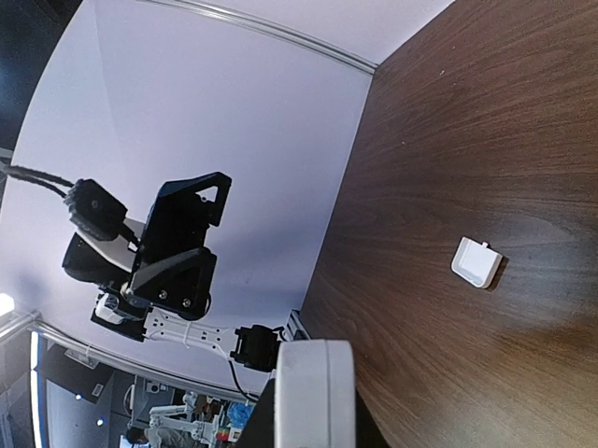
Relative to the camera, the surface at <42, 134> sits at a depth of 65.8cm.
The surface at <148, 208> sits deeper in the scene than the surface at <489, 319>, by 50.1cm.
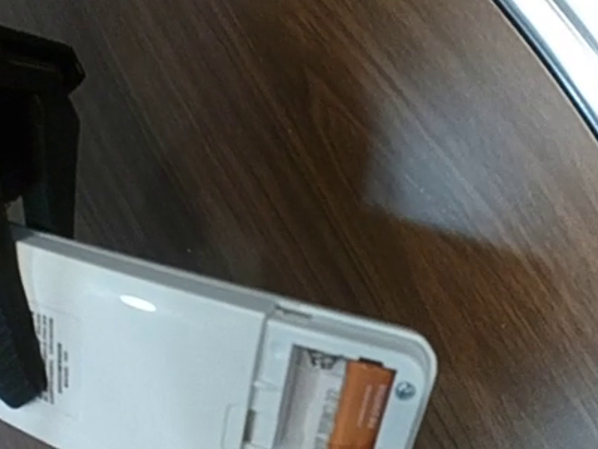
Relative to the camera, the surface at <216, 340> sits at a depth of 10.0cm.
